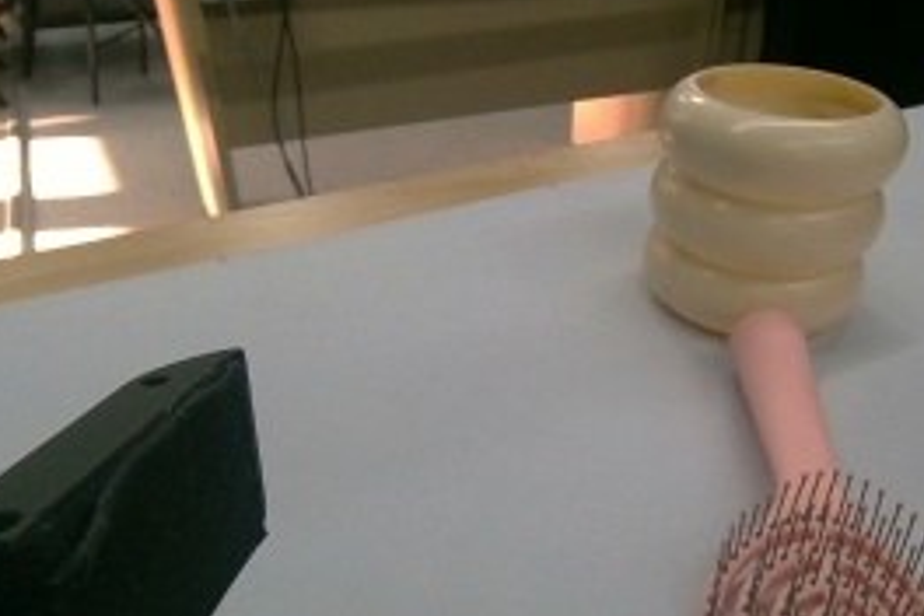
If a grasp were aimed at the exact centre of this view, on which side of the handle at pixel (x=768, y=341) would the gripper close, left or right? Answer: left
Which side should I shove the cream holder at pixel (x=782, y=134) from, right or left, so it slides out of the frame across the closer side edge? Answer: left
